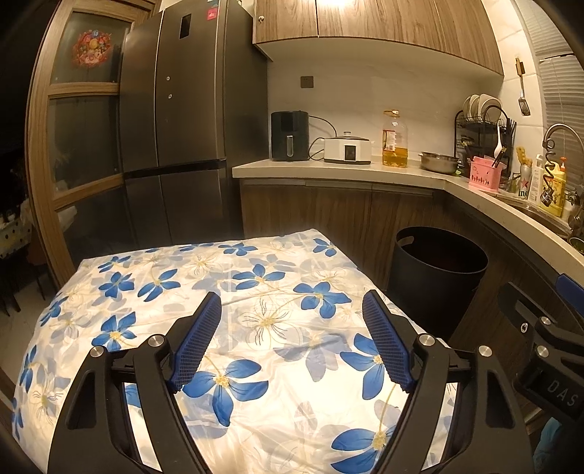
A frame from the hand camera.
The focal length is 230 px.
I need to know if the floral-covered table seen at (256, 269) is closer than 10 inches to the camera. no
